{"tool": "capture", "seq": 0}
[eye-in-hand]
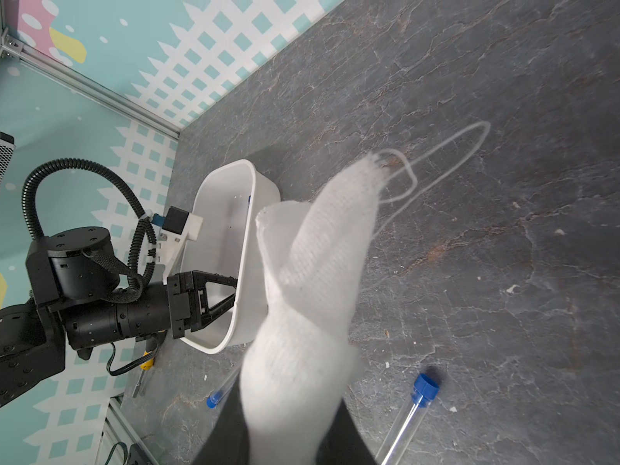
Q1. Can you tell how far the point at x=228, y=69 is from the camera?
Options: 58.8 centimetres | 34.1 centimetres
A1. 58.8 centimetres

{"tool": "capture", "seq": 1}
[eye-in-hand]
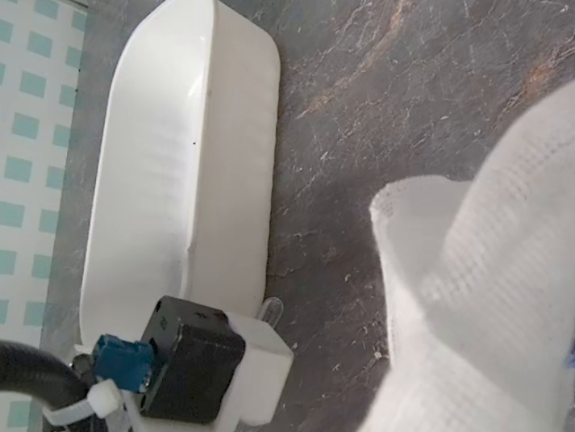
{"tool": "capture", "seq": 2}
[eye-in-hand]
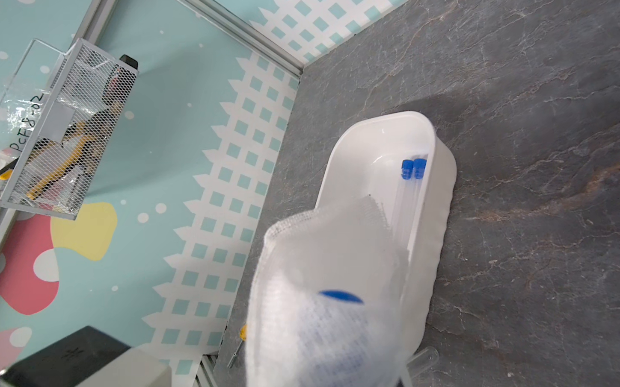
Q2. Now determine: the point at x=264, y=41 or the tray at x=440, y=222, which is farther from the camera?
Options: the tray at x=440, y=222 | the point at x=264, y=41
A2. the point at x=264, y=41

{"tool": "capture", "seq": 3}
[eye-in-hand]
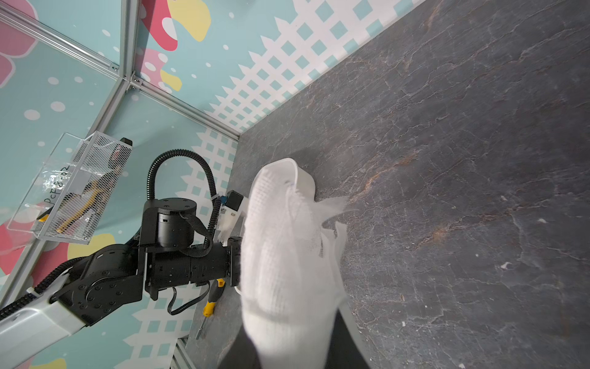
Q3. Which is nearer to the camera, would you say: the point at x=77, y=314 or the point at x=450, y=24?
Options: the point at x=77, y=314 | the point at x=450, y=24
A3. the point at x=77, y=314

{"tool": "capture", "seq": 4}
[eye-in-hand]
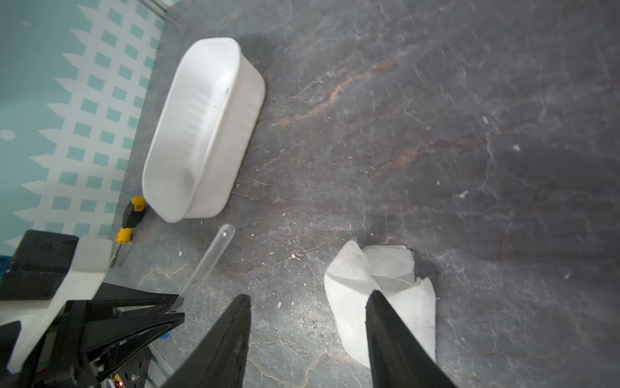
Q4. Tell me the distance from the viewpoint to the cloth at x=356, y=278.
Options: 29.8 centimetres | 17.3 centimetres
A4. 17.3 centimetres

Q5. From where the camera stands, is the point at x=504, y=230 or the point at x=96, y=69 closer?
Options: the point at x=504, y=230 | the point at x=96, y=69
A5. the point at x=504, y=230

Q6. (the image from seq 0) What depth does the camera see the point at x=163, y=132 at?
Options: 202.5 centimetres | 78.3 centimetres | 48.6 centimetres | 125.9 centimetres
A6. 78.3 centimetres

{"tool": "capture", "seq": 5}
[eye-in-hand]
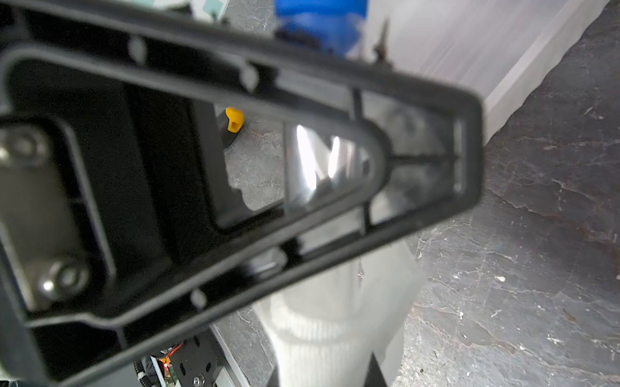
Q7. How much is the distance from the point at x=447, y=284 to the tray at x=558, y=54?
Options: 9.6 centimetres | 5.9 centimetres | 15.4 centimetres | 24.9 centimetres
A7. 15.4 centimetres

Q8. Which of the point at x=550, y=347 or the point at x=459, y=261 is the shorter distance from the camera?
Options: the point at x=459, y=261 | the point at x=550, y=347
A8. the point at x=550, y=347

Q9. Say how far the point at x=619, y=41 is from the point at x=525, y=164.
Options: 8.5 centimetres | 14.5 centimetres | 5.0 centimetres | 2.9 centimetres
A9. 8.5 centimetres

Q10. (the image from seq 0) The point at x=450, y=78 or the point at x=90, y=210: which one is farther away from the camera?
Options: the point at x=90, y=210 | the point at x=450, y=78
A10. the point at x=90, y=210

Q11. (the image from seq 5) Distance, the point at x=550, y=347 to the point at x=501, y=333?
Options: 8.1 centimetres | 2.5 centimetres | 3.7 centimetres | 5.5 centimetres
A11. 2.5 centimetres

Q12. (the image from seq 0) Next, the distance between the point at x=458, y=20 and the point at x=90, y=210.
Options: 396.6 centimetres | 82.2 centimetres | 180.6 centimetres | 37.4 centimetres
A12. 82.2 centimetres

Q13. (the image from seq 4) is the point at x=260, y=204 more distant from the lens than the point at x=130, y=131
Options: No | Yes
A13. No

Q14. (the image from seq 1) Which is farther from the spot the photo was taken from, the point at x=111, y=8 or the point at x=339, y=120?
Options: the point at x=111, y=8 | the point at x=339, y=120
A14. the point at x=111, y=8

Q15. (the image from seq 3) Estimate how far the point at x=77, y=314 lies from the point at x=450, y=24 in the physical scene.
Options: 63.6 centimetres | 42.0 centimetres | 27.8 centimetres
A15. 63.6 centimetres

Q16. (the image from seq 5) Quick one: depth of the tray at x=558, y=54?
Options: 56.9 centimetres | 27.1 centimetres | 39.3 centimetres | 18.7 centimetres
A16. 18.7 centimetres

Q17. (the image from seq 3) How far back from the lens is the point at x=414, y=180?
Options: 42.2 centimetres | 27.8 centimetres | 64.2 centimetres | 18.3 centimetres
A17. 27.8 centimetres

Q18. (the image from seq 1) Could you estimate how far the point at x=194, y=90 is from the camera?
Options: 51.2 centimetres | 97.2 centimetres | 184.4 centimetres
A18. 51.2 centimetres

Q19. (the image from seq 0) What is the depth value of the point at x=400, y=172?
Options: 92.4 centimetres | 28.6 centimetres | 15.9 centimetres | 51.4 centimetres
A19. 28.6 centimetres

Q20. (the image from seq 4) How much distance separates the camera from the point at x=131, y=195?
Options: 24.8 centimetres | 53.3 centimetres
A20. 53.3 centimetres

